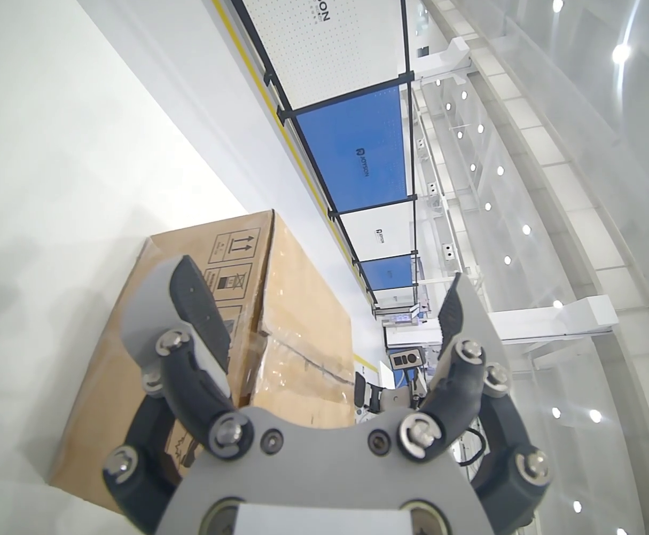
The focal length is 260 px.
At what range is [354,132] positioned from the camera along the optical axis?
238.2 cm

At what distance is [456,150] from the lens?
6.82 m

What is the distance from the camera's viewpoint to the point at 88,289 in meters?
0.23

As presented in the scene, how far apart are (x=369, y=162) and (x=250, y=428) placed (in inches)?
114.99

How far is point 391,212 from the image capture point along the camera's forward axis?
11.062 feet

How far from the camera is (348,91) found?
2.05m

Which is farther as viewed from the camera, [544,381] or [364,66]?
[544,381]

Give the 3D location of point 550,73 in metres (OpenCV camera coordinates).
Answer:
(4.152, -3.553, 4.159)

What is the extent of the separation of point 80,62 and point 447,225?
6.97m

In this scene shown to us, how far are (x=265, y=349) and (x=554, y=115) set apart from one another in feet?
21.89

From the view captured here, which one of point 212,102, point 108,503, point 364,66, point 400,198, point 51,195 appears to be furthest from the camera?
point 400,198

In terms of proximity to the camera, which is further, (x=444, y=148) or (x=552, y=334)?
(x=444, y=148)

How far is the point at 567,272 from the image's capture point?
4447mm

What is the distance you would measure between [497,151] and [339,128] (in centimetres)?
520.4

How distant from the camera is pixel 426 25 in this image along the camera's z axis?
5950mm

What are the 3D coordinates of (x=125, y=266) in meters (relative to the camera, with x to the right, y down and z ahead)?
(-0.209, -0.001, 0.260)

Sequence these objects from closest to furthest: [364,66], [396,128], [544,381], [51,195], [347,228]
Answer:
1. [51,195]
2. [364,66]
3. [396,128]
4. [347,228]
5. [544,381]

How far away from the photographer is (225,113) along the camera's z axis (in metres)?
1.52

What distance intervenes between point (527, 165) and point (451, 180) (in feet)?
6.54

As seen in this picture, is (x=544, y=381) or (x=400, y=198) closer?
(x=400, y=198)

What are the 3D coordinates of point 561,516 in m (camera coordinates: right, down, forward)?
(4.701, 4.983, 4.352)

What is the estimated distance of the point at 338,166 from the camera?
2744 millimetres

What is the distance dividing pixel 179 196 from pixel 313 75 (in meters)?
2.15
